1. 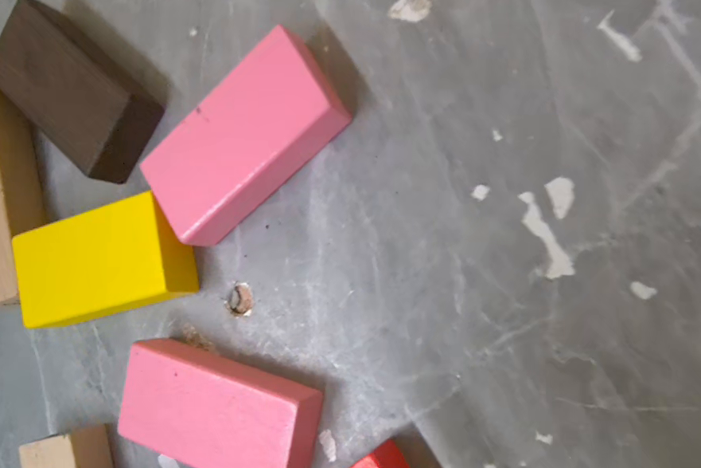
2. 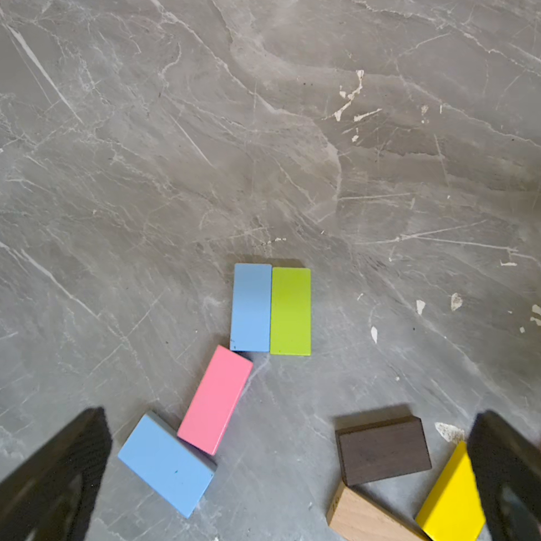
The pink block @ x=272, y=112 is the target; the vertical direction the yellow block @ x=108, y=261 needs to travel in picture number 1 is up.
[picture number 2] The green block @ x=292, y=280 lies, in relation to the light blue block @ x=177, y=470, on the right side of it in the image.
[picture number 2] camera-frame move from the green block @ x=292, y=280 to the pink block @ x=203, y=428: 61 mm to the left, 89 mm down and 34 mm back
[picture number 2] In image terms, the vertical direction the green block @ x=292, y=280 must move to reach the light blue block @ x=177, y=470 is down.
